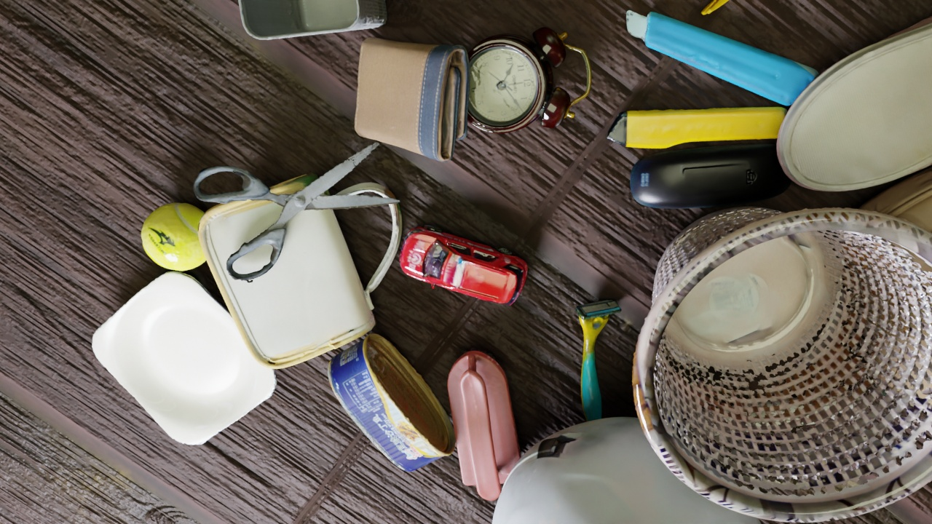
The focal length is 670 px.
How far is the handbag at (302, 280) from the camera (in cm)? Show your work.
Edge pixels: (198, 237), (401, 237)
Real span across the line of sight ≈ 19.4 cm
Span in the image = 401 - 198 = 203 px
Depth = focal length · real span / span in the image = 670 · 19.4 / 203 = 64.0 cm
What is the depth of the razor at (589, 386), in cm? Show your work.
Edge pixels: (594, 302), (599, 418)
Real span across the line of sight ≈ 11.3 cm
Span in the image = √((599 - 594)² + (418 - 302)²) = 116 px
Depth = focal length · real span / span in the image = 670 · 11.3 / 116 = 65.3 cm
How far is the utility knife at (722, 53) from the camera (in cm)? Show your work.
Edge pixels: (625, 18), (804, 89)
Real span across the line of sight ≈ 15.8 cm
Span in the image = √((804 - 625)² + (89 - 18)²) = 193 px
Depth = focal length · real span / span in the image = 670 · 15.8 / 193 = 54.8 cm
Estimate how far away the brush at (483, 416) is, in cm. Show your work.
Edge pixels: (472, 350), (496, 499)
Real span across the line of sight ≈ 14.7 cm
Span in the image = √((496 - 472)² + (499 - 350)²) = 151 px
Depth = focal length · real span / span in the image = 670 · 14.7 / 151 = 65.2 cm
